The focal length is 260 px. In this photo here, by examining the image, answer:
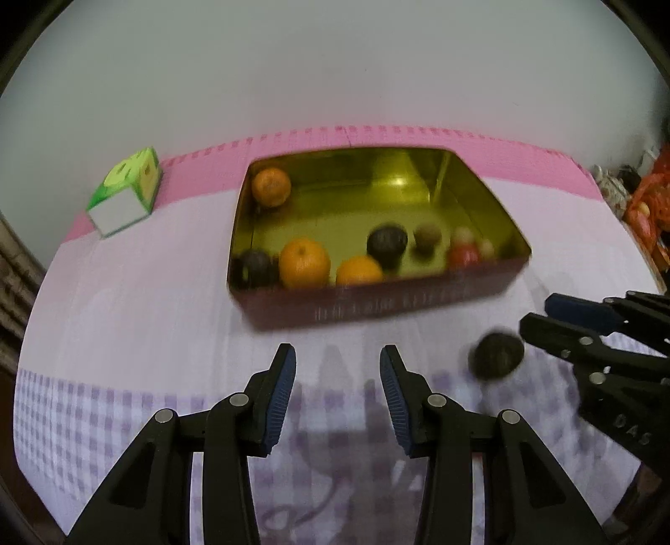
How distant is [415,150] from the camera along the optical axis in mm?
262

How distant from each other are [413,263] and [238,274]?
0.487ft

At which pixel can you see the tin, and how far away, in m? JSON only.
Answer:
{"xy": [377, 302], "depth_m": 0.174}

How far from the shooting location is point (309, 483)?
12.9 cm

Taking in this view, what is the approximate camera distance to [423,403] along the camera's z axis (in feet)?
0.25

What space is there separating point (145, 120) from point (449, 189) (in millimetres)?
518

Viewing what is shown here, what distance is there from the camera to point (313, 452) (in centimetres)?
14.1

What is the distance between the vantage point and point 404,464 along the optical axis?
0.13 metres

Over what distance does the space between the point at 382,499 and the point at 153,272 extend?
29.2 centimetres

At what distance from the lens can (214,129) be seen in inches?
14.07

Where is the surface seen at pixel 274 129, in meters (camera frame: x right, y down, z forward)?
(-0.107, -0.267, 0.381)

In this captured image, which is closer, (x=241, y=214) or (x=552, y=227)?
(x=241, y=214)

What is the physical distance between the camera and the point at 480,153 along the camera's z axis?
14.08 inches

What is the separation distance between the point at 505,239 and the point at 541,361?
0.12 metres

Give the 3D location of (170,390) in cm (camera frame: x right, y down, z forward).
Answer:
(-13.0, 8.4, 16.1)

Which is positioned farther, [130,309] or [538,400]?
[130,309]

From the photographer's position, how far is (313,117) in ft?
1.23

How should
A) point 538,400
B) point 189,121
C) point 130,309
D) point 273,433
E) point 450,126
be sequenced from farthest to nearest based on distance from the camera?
point 450,126 > point 189,121 > point 130,309 > point 538,400 > point 273,433
